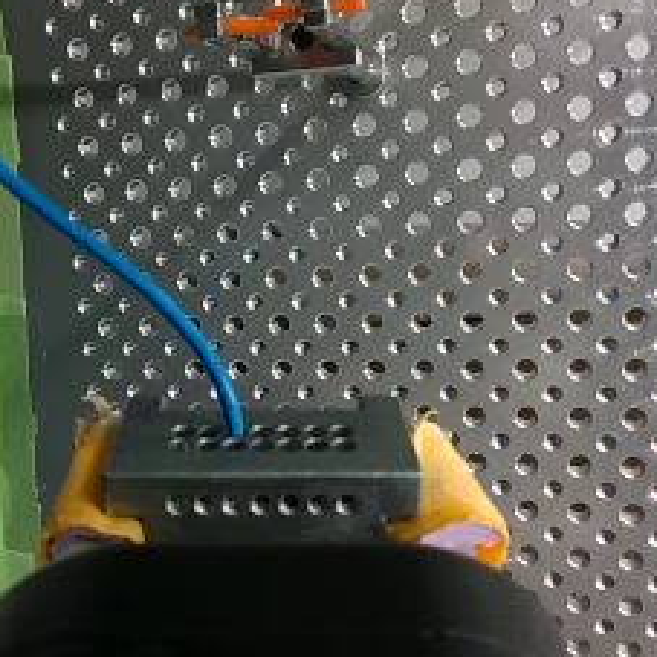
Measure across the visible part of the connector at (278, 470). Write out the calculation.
Actual size ≈ 3.9 cm
Opposite edges: (108, 470), (418, 470)
Size in the image = 418 - 108 = 310 px
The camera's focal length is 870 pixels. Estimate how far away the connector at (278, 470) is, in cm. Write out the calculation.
Depth = focal length · actual size / size in the image = 870 · 3.9 / 310 = 10.9 cm
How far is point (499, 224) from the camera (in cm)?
34.2
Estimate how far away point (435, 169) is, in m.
0.34
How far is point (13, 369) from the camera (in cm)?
41.2
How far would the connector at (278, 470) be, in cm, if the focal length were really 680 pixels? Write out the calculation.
Depth = focal length · actual size / size in the image = 680 · 3.9 / 310 = 8.6 cm
